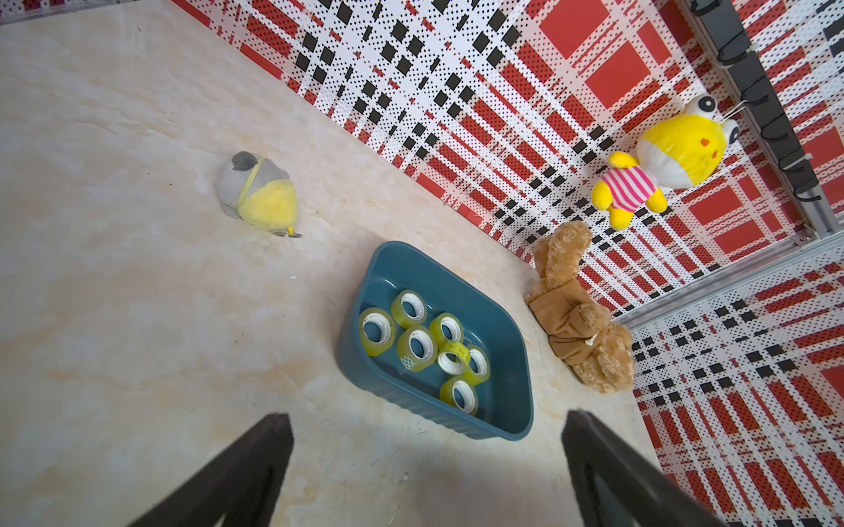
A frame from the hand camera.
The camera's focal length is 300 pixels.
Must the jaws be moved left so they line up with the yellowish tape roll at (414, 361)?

Yep

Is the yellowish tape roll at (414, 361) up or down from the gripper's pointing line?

down

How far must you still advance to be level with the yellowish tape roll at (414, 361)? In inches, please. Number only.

7.8

